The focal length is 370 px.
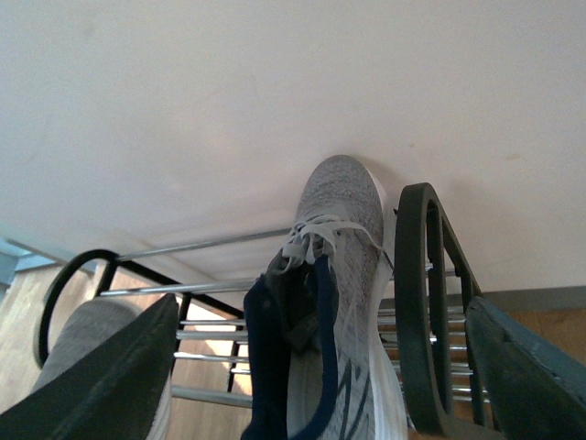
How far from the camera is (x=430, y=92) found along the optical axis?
0.27 m

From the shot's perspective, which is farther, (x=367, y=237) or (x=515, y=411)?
(x=367, y=237)

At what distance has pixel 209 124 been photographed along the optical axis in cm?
31.8

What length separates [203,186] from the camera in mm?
404

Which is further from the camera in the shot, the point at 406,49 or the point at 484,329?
the point at 406,49

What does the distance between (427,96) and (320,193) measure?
4.25 inches

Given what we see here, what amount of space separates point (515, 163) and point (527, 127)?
0.149 ft

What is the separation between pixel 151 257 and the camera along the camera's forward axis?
59.8 centimetres

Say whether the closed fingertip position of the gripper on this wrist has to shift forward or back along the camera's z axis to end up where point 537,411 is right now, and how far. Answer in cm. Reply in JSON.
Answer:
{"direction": "back", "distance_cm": 2.6}

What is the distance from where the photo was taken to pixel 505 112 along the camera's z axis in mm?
281

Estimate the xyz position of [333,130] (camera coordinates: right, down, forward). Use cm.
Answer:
(3.4, -8.0, 31.0)

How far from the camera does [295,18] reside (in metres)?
0.23

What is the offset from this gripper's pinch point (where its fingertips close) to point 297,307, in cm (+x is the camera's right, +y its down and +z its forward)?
(-0.6, 3.0, 12.9)

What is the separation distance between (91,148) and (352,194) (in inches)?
10.81

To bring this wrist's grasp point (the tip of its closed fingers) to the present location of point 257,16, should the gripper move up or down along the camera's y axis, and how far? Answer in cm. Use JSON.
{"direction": "up", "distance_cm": 15.5}

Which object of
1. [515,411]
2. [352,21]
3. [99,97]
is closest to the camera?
[515,411]

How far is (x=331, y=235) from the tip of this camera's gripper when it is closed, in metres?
0.13

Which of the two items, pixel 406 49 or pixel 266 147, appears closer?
pixel 406 49

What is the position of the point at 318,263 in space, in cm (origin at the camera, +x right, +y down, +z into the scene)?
(1.5, 2.4, 22.1)

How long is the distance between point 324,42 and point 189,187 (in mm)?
231

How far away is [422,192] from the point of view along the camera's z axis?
0.857 feet

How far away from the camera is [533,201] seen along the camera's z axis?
1.230 feet

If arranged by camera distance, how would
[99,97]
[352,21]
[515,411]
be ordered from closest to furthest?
[515,411] → [352,21] → [99,97]

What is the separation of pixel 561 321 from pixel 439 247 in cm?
53.3

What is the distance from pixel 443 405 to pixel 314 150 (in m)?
0.22

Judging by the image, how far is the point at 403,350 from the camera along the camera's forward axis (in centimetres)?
21.8

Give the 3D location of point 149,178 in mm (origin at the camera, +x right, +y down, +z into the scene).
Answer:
(-160, -51, 405)
